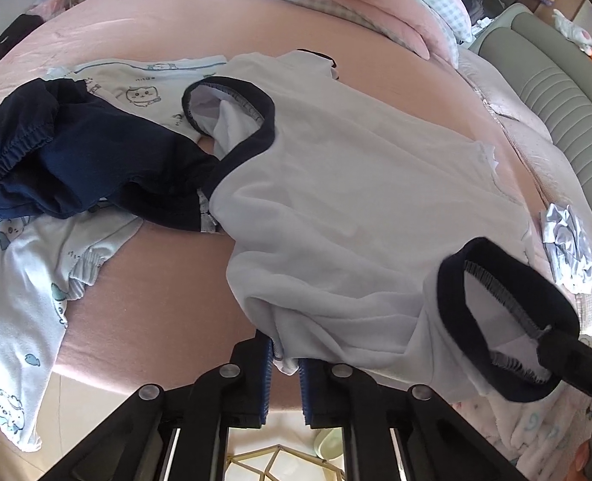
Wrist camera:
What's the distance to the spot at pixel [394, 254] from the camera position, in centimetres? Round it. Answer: 19 cm
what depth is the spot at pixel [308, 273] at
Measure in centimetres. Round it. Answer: 12 cm
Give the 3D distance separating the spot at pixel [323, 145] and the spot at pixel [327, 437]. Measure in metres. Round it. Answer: 0.60 m
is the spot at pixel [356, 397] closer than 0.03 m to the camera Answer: No
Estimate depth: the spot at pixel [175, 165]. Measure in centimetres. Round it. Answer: 14 cm
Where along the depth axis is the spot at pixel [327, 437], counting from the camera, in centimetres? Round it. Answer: 48 cm
